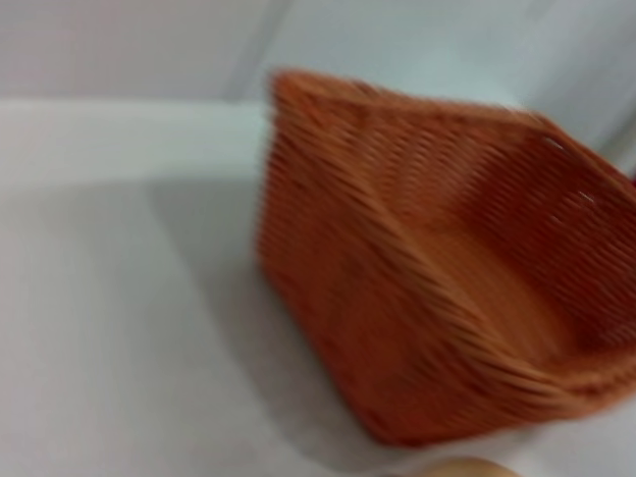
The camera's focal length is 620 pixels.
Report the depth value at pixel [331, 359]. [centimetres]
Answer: ~28.8 cm
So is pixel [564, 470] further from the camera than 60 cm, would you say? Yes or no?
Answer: No
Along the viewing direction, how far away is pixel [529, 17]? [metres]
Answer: ~0.676 m
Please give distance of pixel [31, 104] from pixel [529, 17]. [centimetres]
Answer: ~52.9 cm
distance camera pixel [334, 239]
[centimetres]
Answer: ~26.0 cm
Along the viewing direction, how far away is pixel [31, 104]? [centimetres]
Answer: ~35.5 cm
